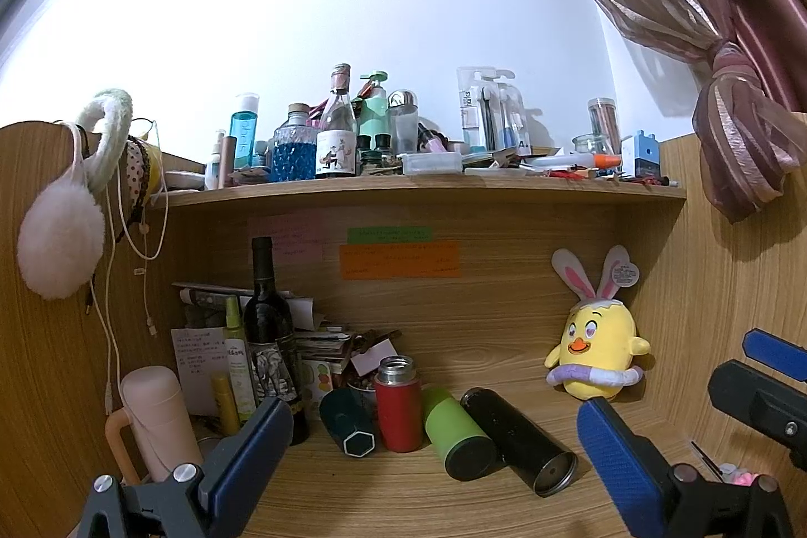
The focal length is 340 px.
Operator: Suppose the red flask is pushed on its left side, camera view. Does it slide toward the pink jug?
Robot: no
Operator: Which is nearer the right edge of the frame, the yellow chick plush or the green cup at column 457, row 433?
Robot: the yellow chick plush
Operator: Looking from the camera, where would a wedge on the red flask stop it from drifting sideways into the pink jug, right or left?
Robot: left
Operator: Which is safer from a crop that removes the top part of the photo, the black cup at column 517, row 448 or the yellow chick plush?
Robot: the black cup
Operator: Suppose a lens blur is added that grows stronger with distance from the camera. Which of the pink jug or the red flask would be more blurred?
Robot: the red flask
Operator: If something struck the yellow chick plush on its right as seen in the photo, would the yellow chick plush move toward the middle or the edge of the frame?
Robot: the middle
